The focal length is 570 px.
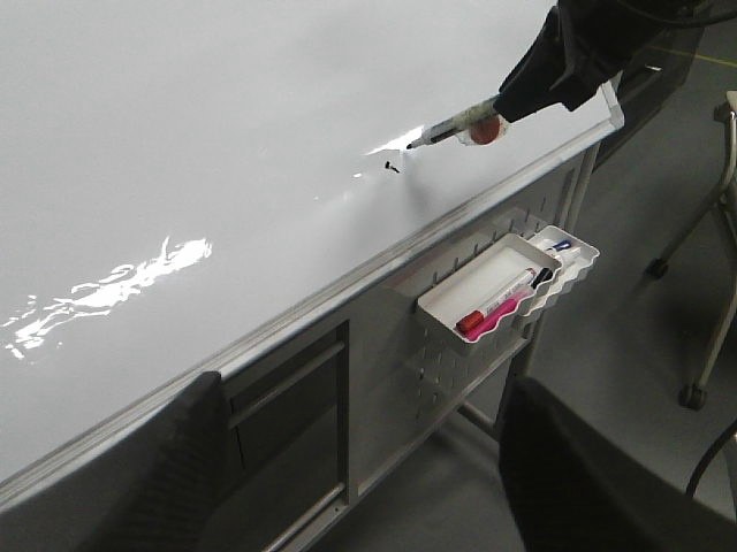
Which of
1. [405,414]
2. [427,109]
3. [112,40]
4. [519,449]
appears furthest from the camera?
[405,414]

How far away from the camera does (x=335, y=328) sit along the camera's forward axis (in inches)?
22.05

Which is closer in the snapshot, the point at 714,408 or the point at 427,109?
the point at 427,109

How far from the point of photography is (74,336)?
34.8 centimetres

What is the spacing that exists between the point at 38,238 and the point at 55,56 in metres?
0.114

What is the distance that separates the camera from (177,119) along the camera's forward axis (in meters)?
0.396

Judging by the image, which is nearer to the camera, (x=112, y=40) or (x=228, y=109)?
(x=112, y=40)

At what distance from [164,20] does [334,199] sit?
0.178 m

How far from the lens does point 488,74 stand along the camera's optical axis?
0.599 metres

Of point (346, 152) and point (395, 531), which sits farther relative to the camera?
point (395, 531)

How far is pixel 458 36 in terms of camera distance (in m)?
0.577

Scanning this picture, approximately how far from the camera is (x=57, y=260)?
347 millimetres

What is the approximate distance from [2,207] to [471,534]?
116.2cm

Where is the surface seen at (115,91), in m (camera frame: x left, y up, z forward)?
(0.166, 0.106, 0.374)

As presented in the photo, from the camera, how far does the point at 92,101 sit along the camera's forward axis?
36.5 centimetres

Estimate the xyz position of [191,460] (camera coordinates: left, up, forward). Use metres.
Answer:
(0.028, -0.032, 0.089)

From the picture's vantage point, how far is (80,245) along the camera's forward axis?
0.354 metres

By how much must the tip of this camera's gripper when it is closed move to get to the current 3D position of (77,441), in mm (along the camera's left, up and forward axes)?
(174, -80, 227)

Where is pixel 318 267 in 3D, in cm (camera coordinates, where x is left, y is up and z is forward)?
(4.1, -1.2, 45.3)

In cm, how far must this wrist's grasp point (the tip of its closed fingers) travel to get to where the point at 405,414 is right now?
70.0

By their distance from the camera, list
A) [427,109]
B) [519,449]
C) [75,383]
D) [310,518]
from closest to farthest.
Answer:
[519,449]
[75,383]
[427,109]
[310,518]

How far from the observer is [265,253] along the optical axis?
1.401ft

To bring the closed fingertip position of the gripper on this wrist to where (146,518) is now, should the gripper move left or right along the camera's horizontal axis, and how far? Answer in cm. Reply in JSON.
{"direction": "left", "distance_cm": 2.8}

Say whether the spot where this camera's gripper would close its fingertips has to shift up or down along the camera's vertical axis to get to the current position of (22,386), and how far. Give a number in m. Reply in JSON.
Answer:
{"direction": "down", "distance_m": 0.044}

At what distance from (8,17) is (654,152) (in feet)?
8.904

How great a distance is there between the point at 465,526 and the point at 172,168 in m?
1.110

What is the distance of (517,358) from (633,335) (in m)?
0.786
